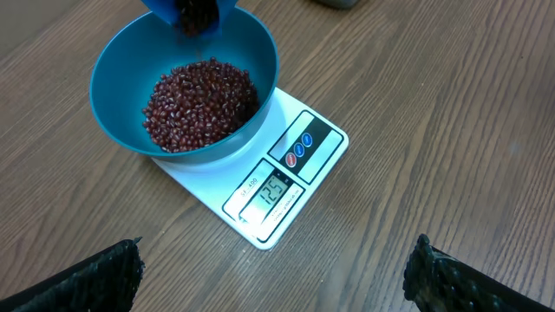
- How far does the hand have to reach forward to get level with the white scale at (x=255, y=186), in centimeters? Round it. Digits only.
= 17
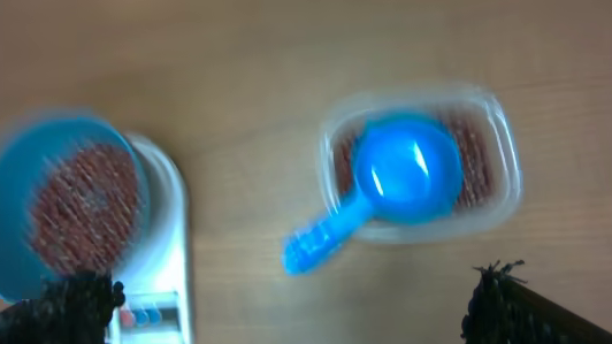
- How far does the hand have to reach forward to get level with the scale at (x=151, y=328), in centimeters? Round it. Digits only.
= 19
